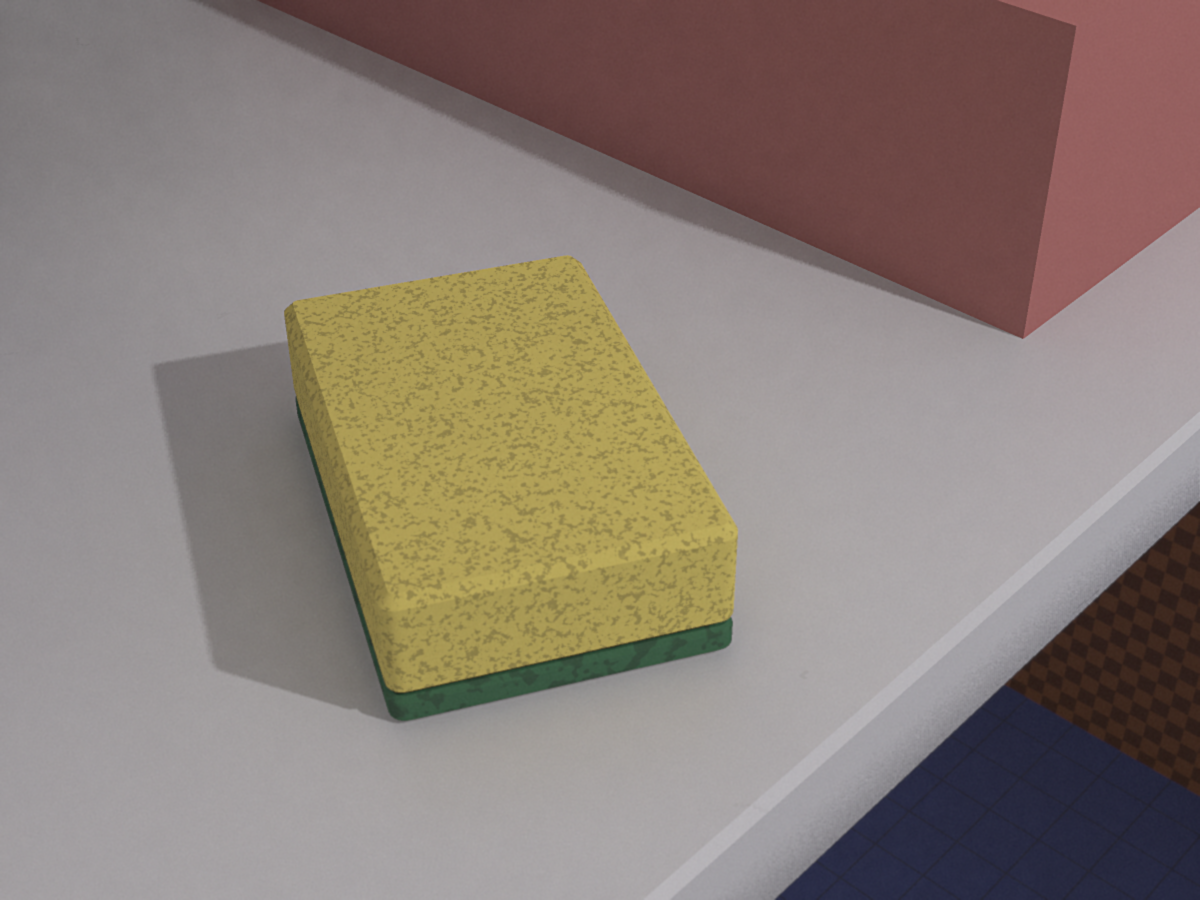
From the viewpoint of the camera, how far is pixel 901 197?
40.4cm

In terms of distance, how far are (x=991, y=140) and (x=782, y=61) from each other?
0.188 feet

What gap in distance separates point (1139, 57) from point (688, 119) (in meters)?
0.11

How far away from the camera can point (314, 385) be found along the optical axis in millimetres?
336

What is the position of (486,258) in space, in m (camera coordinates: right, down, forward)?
(-0.027, -0.046, 0.426)

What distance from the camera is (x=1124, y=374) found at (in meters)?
0.39

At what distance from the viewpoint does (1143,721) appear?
1.22 m

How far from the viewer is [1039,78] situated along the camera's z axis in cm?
36.4

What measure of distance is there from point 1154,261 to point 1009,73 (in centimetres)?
8.1

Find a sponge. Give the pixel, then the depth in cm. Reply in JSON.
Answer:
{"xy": [505, 486], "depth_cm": 31.0}

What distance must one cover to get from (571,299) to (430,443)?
0.05 metres

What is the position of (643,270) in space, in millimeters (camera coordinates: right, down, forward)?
(10, -43, 422)

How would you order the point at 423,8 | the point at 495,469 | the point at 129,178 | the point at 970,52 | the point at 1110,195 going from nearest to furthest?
the point at 495,469 → the point at 970,52 → the point at 1110,195 → the point at 129,178 → the point at 423,8

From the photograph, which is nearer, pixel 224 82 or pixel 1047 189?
pixel 1047 189

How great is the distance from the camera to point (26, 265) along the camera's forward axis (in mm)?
424

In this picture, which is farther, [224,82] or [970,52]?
[224,82]

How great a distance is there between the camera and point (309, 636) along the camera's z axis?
12.66 inches

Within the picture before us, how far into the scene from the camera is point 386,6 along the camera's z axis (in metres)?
0.51
